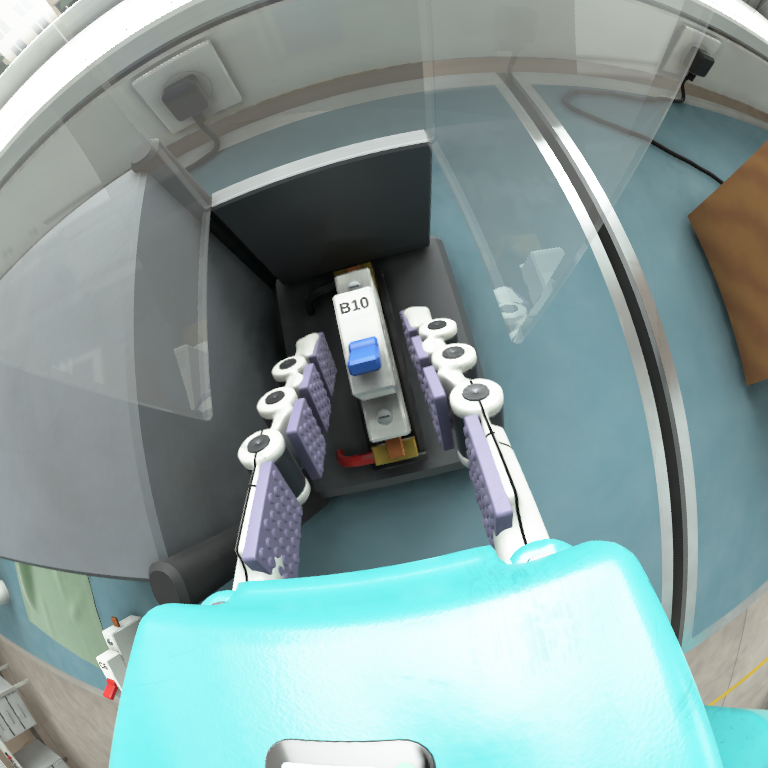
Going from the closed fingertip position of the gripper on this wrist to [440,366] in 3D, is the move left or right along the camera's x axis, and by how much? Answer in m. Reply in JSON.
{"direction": "right", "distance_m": 0.025}

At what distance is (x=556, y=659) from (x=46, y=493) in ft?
0.51

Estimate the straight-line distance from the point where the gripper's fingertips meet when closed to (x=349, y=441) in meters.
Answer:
0.07

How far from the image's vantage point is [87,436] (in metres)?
0.08

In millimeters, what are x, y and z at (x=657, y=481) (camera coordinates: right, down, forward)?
(210, 75, 205)

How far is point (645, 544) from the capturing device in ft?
0.66

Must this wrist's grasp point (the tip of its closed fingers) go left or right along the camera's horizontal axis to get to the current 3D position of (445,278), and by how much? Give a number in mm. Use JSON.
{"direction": "right", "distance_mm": 45}

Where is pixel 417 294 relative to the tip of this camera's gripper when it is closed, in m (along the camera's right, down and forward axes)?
(0.027, -0.045, 0.061)

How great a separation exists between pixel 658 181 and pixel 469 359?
1.109ft

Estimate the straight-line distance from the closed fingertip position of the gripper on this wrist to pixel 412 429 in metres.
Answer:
0.07

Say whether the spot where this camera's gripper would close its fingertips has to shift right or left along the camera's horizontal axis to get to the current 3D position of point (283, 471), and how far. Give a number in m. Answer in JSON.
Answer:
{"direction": "left", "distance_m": 0.023}

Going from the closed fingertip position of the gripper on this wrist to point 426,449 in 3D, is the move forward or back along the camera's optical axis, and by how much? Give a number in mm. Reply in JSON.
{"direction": "forward", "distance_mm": 50}

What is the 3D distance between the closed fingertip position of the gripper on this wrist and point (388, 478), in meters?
0.08

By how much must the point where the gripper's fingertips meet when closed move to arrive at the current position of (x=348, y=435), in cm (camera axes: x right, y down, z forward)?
(-1.4, 4.0, 5.5)

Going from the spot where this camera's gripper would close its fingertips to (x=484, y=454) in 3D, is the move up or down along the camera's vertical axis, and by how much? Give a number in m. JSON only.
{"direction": "down", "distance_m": 0.026}

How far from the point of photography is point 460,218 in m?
0.24

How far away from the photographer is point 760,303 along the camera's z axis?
0.16m

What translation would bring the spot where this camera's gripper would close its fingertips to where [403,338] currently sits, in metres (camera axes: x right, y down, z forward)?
(0.018, -0.017, 0.059)

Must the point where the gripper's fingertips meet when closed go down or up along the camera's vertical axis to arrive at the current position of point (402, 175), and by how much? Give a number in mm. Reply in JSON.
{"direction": "up", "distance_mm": 85}

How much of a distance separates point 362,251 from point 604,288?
0.18 metres
